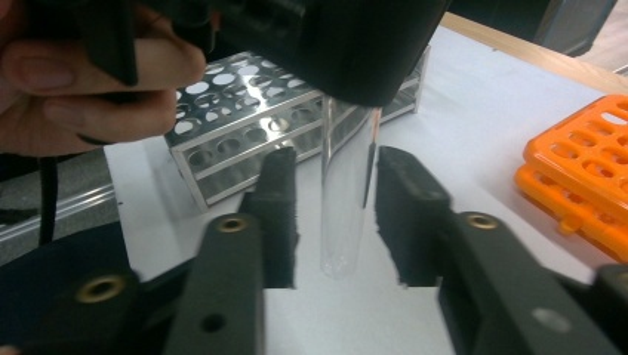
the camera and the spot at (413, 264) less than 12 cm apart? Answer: yes
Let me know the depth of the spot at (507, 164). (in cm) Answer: 28.8 cm
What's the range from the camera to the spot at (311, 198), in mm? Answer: 271 mm
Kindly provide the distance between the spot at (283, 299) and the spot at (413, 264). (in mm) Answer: 154 mm
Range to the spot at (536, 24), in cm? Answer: 126.0 cm
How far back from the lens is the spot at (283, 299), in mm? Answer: 213 mm
